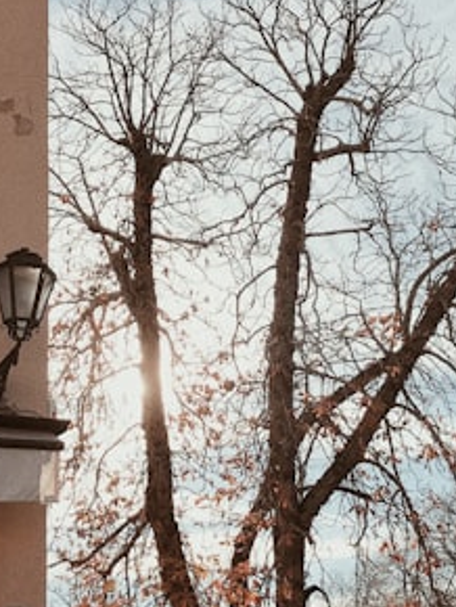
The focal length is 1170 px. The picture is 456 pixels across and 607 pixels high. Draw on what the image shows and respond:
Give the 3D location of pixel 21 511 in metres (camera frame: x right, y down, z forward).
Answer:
(-1.37, 1.39, 7.73)

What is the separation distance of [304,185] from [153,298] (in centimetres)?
232

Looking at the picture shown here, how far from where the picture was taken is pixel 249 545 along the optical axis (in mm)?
12919

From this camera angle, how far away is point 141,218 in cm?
1349

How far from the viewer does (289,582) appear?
496 inches

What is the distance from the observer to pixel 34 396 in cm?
795

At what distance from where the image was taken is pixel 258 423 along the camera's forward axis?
12904mm

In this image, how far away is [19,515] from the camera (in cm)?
771

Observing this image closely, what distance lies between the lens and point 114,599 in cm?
1302

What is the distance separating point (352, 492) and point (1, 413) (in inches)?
251

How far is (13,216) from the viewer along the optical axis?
8.35 meters

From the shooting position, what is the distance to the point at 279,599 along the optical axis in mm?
12650

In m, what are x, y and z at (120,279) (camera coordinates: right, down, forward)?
(-1.22, -0.27, 13.32)

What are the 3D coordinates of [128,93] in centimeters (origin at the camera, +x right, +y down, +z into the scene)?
(-116, -244, 1377)
